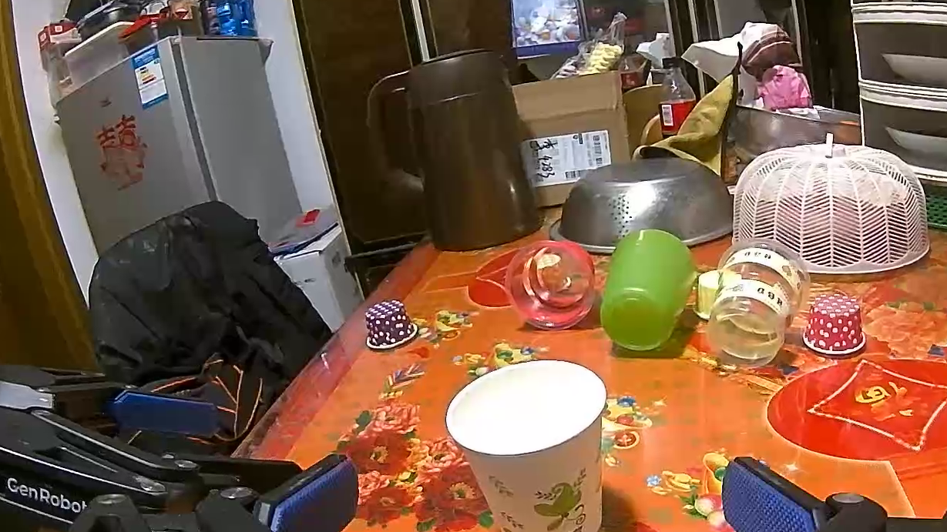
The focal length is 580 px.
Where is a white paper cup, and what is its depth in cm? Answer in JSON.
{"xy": [525, 423], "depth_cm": 24.9}
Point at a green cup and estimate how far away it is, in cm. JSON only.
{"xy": [653, 271], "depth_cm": 42.6}
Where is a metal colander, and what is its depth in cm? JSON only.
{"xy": [679, 198], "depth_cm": 65.5}
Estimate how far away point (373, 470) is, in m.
0.366
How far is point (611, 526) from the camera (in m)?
0.290
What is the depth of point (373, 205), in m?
1.421
